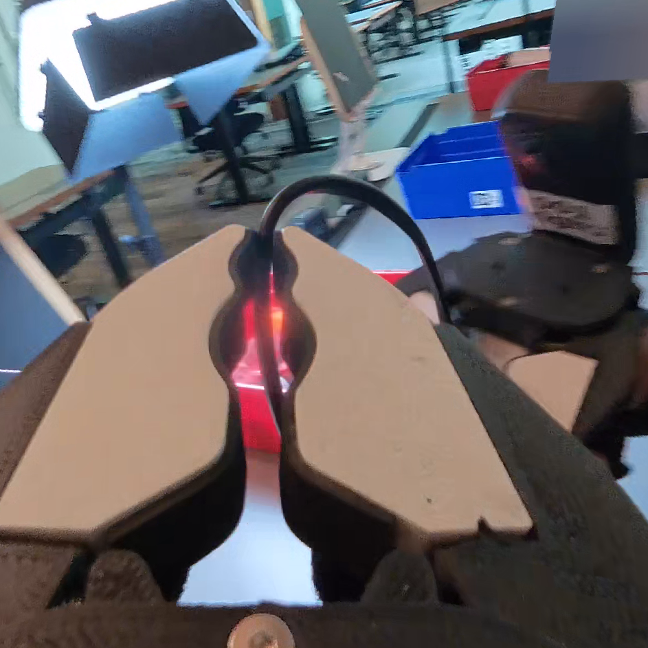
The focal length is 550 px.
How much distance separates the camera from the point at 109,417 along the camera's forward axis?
2.99 inches

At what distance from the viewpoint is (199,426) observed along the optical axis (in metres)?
0.08

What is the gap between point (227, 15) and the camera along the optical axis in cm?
49.5

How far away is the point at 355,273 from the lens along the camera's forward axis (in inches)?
4.31

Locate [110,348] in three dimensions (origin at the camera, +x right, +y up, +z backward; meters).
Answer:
(-0.035, -0.004, -0.087)

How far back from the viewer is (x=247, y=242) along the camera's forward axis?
0.379ft

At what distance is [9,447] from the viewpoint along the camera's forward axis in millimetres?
70

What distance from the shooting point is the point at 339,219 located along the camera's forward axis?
3.534 feet

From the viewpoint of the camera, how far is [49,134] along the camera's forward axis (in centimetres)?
59.5

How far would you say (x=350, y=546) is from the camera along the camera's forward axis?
0.07 m
